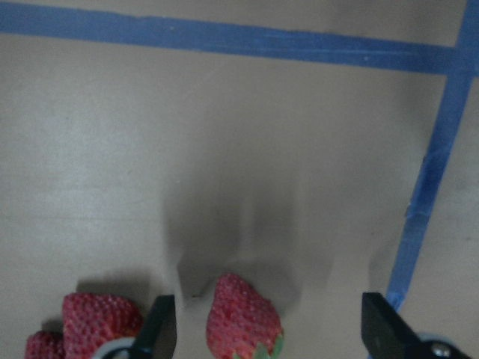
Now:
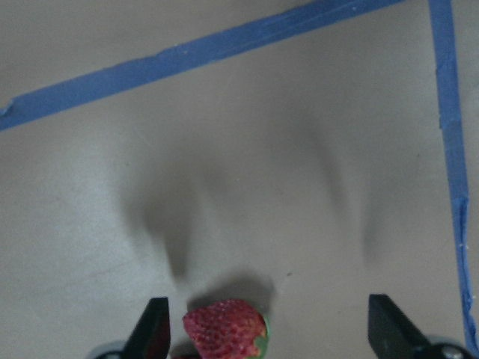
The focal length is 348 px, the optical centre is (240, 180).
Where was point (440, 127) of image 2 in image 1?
[405, 215]
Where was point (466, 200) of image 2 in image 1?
[402, 296]
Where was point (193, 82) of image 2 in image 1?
[168, 63]
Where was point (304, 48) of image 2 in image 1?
[297, 77]
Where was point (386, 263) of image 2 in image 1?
[298, 326]
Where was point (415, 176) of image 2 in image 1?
[361, 252]
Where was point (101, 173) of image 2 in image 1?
[36, 115]
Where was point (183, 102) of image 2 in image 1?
[150, 79]
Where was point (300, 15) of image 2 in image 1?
[307, 41]
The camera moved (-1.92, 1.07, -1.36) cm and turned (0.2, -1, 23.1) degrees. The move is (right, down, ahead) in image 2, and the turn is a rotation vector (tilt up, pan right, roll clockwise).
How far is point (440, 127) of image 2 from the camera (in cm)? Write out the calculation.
In image 1: (405, 215)
Lens distortion: small
Corrected for the turn = (405, 215) rotated by (-0.2, 1, -23.1) degrees = (413, 147)
Parallax in x = 413 - 440 = -27 px
Pixels from centre = 413 - 240 = 173 px
Depth = (focal length · move right - pixels from centre · move ahead) / parallax = (348 · (-1.92) - 173 · (-1.36)) / (-27) = (-668.16 - (-235.28)) / (-27) = -432.88 / (-27) = 16.0 cm
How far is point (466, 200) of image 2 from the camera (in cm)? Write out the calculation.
In image 1: (402, 296)
Lens distortion: small
Corrected for the turn = (402, 296) rotated by (-0.2, 1, -23.1) degrees = (443, 224)
Parallax in y = 224 - 200 = 24 px
Pixels from centre = 224 - 180 = 44 px
Depth = (focal length · move down - pixels from centre · move ahead) / parallax = (348 · 1.07 - 44 · (-1.36)) / 24 = (372.36 - (-59.84)) / 24 = 432.2 / 24 = 18.0 cm
